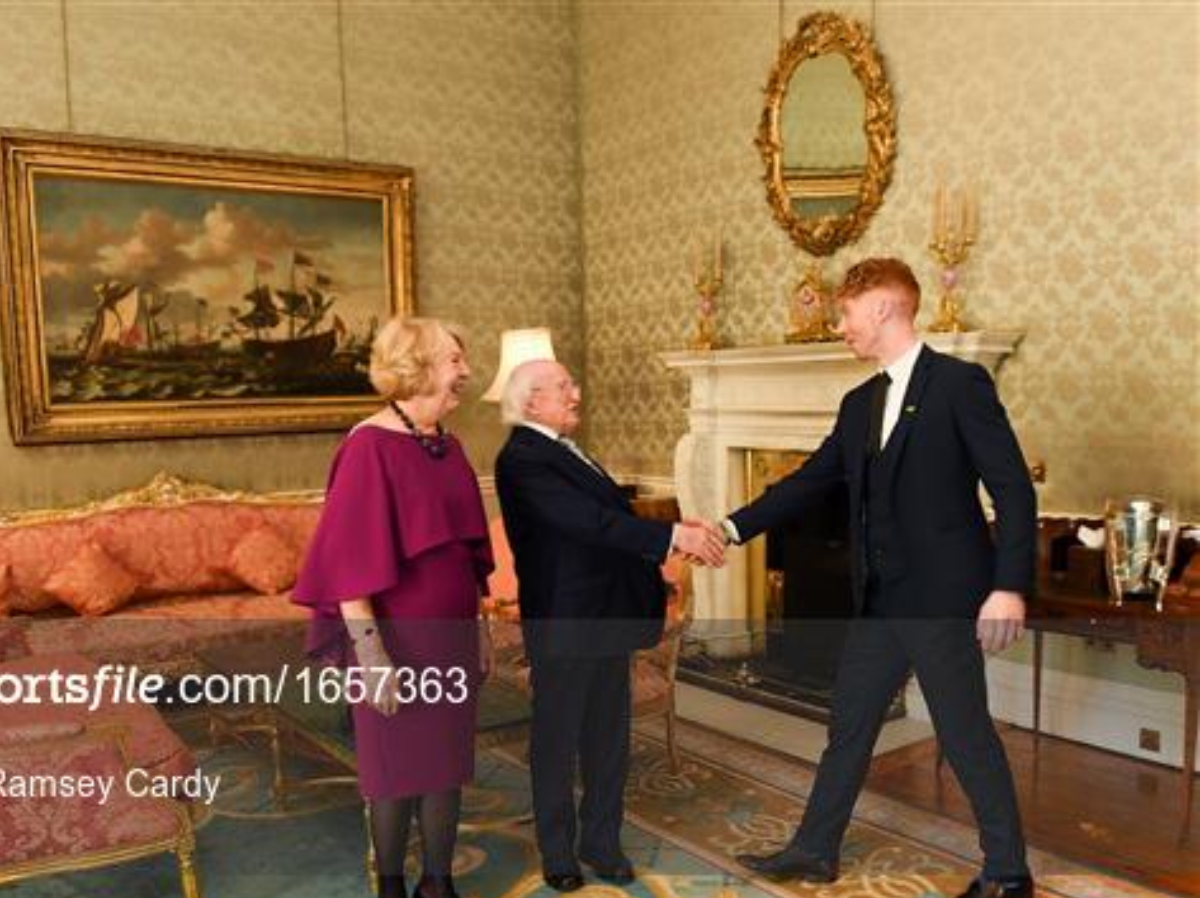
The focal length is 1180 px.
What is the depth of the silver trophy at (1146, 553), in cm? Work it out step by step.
Edges: (1141, 496), (1141, 603)
Real span ≈ 36.3 cm
Span in the image = 603 − 496 = 107 px
Distance from the camera = focal length × real span / span in the image = 1180 × 36.3 / 107 = 400.3 cm
